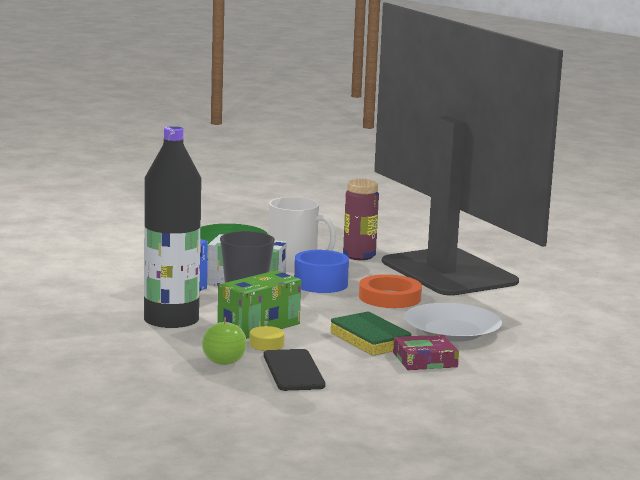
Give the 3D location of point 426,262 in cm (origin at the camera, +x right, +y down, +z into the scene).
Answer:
(19.1, 4.0, 275.1)

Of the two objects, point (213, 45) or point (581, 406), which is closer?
point (581, 406)

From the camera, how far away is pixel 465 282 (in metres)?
2.65

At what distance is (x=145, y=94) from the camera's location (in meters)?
4.12

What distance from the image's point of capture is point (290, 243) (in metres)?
2.68

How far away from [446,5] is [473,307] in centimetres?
359.1

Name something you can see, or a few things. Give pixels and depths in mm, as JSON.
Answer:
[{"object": "box", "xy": [425, 352], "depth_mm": 2273}, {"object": "mug", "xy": [297, 226], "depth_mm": 2675}]

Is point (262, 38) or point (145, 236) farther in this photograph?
point (262, 38)

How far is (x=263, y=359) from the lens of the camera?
229.3 centimetres

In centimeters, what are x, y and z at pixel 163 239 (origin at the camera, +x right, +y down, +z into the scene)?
(-24.2, -0.1, 236.5)

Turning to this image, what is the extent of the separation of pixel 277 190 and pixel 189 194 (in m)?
0.88

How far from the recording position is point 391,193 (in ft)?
10.62

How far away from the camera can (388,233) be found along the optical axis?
2.95 meters

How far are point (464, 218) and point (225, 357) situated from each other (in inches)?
37.93

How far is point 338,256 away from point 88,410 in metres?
0.69

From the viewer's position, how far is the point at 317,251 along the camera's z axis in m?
2.66

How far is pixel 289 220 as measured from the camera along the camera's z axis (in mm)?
2672
